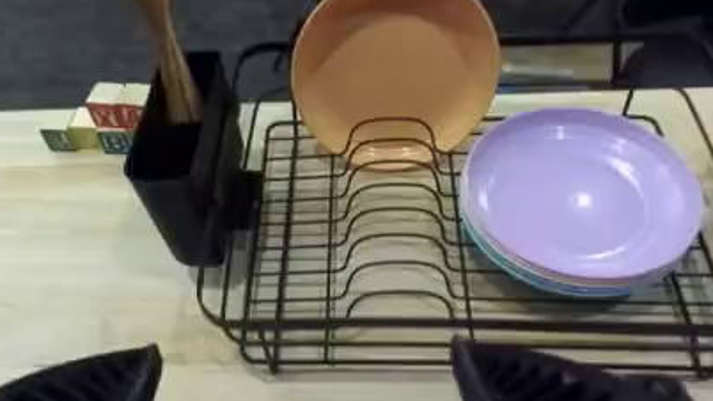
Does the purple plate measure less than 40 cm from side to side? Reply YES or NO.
YES
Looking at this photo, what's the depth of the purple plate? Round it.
51 cm
